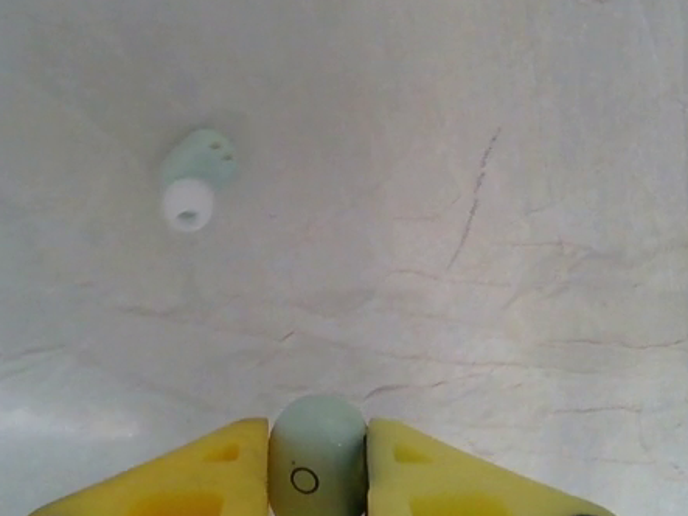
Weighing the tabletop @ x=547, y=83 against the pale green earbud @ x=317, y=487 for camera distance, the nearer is the pale green earbud.
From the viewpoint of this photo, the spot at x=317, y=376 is 186mm away.
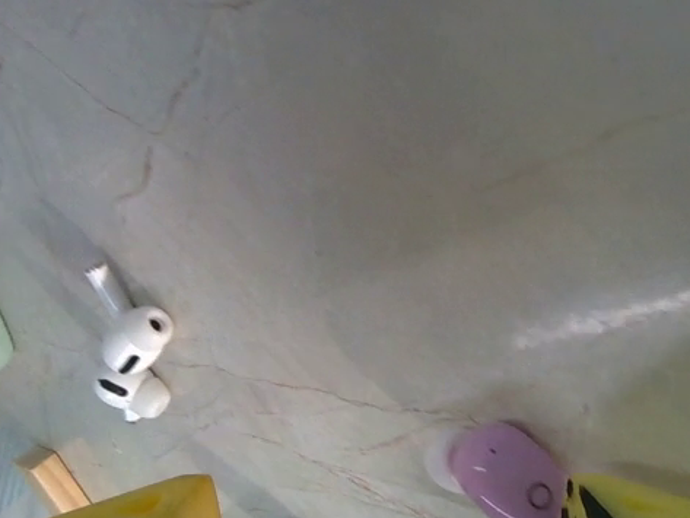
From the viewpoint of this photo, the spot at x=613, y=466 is 92mm away.
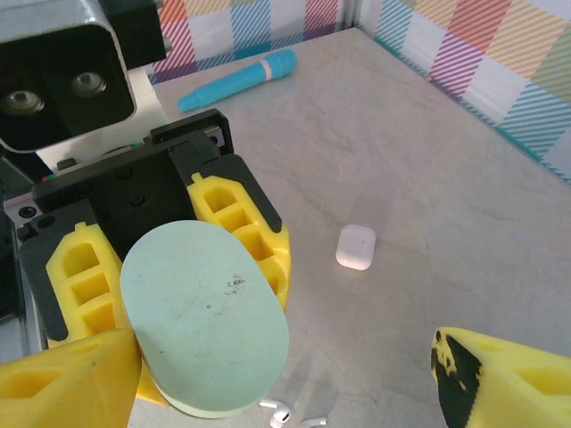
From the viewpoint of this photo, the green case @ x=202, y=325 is 90mm away.
